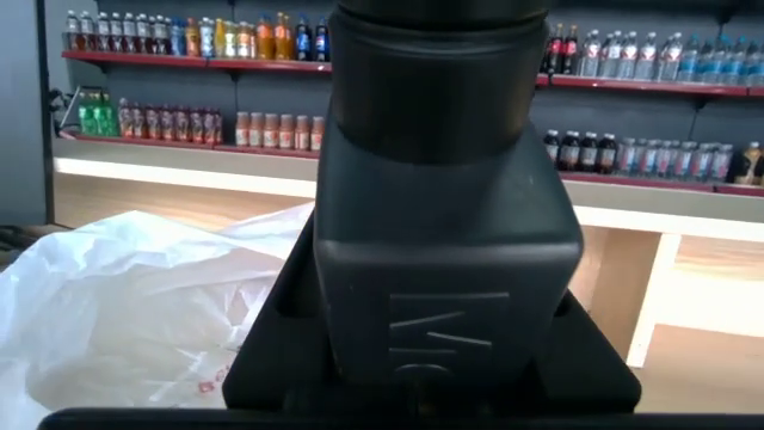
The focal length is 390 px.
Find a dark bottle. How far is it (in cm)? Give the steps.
Pixel: (587, 160)
Opposite edges: (586, 171), (590, 131)
Span in pixels = √((590 - 586)² + (171 - 131)²) = 40 px
Physical span ≈ 16.1 cm
Distance = focal length × physical span / span in pixels = 390 × 16.1 / 40 = 157.0 cm
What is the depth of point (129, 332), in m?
0.378
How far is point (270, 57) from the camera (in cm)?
162.6
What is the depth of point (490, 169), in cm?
6.1
